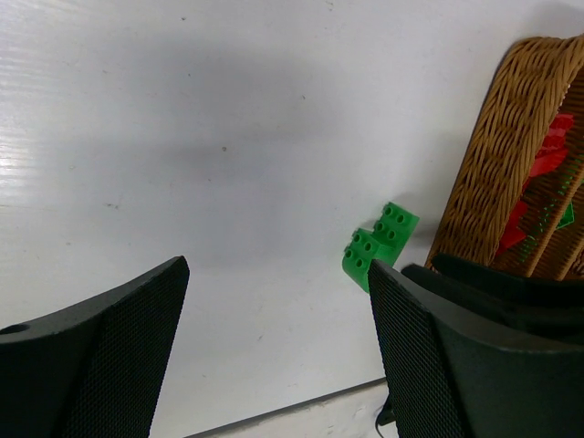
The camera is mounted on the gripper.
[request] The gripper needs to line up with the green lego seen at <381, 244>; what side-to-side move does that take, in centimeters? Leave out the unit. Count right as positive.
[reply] 8.1
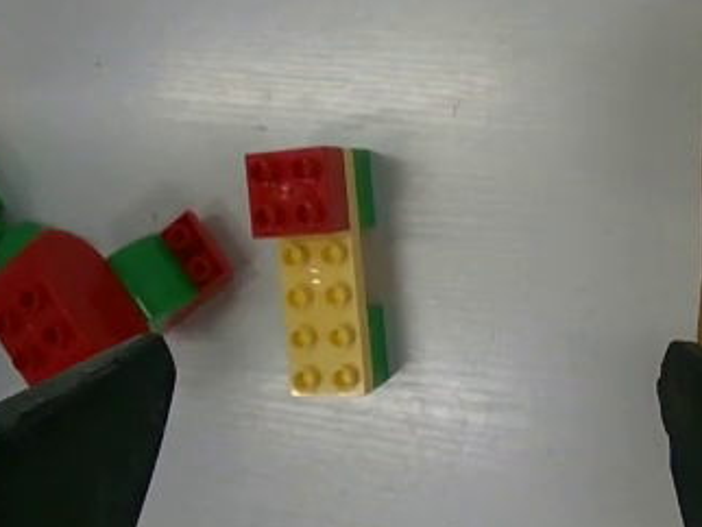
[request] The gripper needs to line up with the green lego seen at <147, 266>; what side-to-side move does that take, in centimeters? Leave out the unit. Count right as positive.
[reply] -11.5
